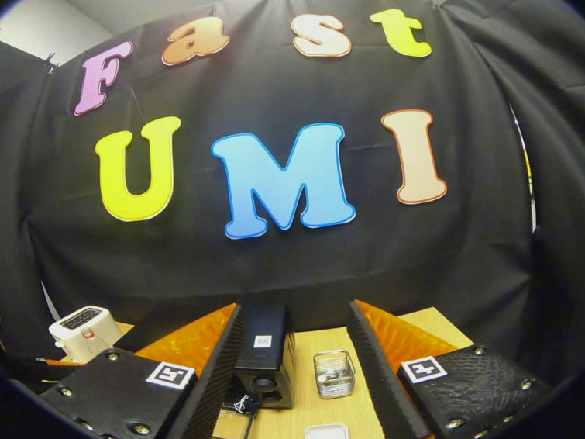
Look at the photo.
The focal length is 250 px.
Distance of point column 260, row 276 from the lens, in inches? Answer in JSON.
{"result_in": 25.8}

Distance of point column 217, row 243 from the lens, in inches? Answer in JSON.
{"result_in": 25.3}

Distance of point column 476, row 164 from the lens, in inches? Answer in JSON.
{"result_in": 23.2}

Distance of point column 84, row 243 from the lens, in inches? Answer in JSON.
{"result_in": 23.8}

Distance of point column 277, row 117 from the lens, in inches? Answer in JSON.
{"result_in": 23.7}

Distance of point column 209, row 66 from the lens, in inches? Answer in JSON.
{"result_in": 22.5}

